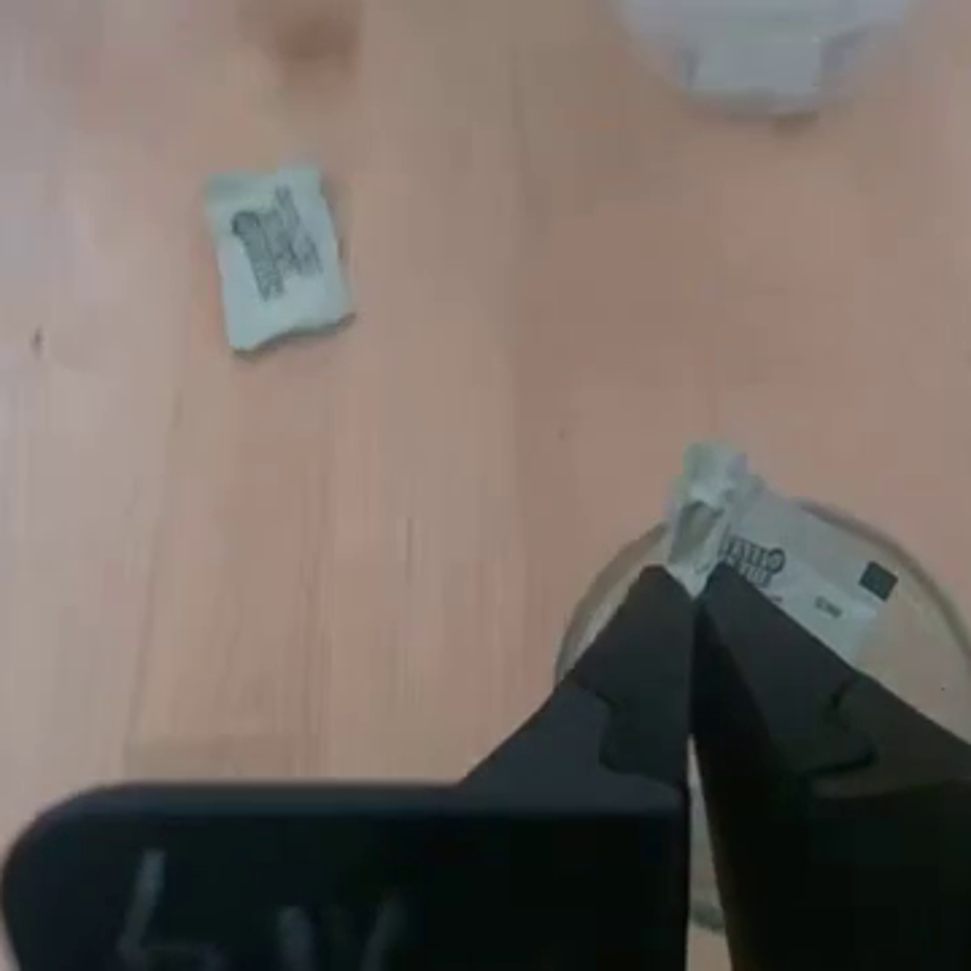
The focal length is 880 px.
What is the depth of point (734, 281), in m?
0.222
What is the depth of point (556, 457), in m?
0.209
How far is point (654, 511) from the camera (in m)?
0.201
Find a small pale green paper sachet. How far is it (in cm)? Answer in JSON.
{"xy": [268, 217], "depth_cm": 24.5}
